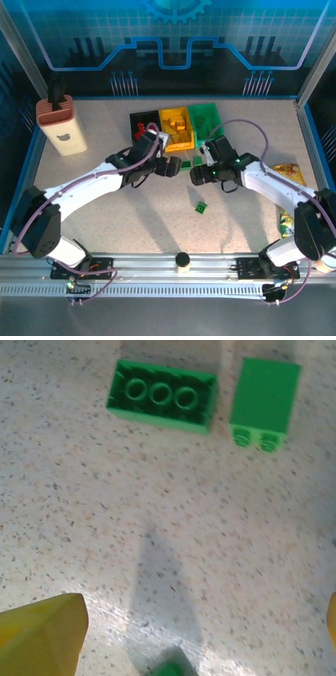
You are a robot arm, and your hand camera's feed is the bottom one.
Input: Left of the end effector or right of it, where's the short green plastic brick located at (263, 399)?
Output: right
Input: What translation, sideways and vertical only, points the jaws at the long green studded plastic brick located at (161, 395)?
Output: 2.7 centimeters left and 5.0 centimeters up
Input: Along the approach direction, how far must the gripper still advance to reach the short green plastic brick located at (263, 399)?
Output: 9.5 centimeters
Input: Determine the vertical component, in the gripper camera image, of the short green plastic brick located at (263, 399)'s offset from the gripper's pointing line.
Output: 5.1 centimeters up
